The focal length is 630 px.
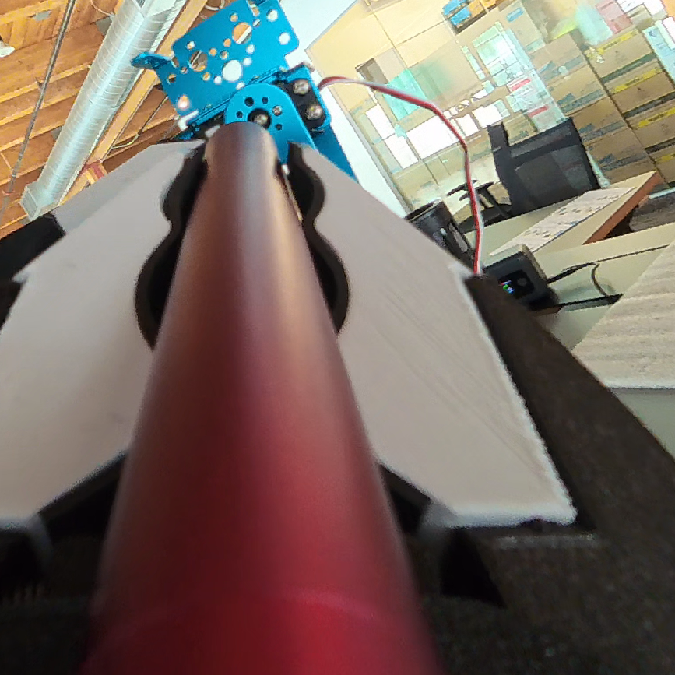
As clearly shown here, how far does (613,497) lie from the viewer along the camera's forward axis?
0.240 feet

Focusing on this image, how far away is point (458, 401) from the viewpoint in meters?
0.08

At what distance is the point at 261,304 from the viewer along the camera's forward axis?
7.6cm

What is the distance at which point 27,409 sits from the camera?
7.2cm

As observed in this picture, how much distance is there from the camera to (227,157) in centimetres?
11.7

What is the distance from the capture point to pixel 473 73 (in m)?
4.73

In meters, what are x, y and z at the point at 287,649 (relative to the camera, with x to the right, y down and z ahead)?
(-0.004, 0.020, 0.047)

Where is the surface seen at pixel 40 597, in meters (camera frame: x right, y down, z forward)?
(-0.027, 0.023, 0.059)

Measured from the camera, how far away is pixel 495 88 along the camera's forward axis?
15.394 feet

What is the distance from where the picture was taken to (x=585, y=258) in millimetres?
807

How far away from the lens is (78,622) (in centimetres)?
5.4
